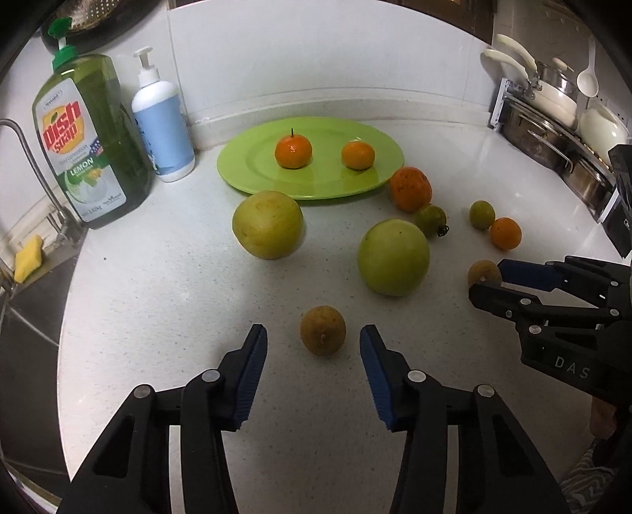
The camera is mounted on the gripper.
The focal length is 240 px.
direct distance pixel 292,250–pixel 307,171 (cm):
10.9
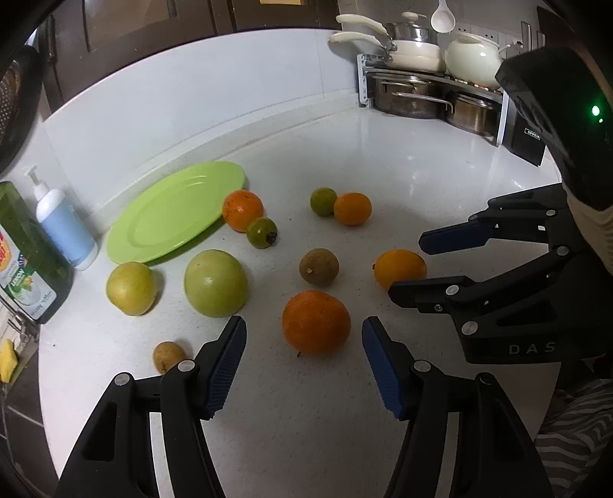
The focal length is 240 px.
direct distance pixel 198,174–pixel 267,349 (cm):
30.6
